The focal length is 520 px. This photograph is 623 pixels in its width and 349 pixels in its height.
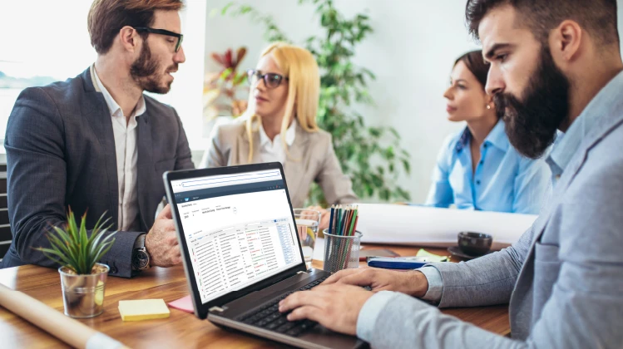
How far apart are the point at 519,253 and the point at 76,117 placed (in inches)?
48.5

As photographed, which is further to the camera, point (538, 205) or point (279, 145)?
point (279, 145)

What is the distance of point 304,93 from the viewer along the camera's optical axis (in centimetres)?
249

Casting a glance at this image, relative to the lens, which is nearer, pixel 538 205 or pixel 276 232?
pixel 276 232

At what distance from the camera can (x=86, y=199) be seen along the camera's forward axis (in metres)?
1.54

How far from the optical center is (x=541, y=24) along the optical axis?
921mm

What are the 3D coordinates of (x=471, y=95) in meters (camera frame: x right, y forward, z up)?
(0.71, 2.32, 0.35)

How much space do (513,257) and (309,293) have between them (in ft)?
1.74

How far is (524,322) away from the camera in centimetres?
86

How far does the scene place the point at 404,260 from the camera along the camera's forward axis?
4.22 feet

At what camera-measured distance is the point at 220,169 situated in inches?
39.4

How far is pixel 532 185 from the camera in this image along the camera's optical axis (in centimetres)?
212

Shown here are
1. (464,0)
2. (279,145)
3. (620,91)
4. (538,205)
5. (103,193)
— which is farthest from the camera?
(464,0)

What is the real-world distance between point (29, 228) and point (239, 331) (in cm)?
73

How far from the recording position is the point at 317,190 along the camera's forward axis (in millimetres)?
3729

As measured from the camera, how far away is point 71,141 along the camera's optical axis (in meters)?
1.46

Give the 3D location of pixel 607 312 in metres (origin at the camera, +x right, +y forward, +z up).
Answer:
(0.37, 0.64, -0.17)

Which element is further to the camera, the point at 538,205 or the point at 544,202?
the point at 538,205

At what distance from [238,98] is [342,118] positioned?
819 millimetres

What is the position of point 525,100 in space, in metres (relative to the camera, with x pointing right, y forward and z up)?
(0.40, 0.98, 0.14)

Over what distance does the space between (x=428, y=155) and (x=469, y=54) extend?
4.98 feet

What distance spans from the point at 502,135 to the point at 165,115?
1.39m

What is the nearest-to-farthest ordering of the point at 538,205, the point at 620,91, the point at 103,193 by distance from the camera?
the point at 620,91 < the point at 103,193 < the point at 538,205
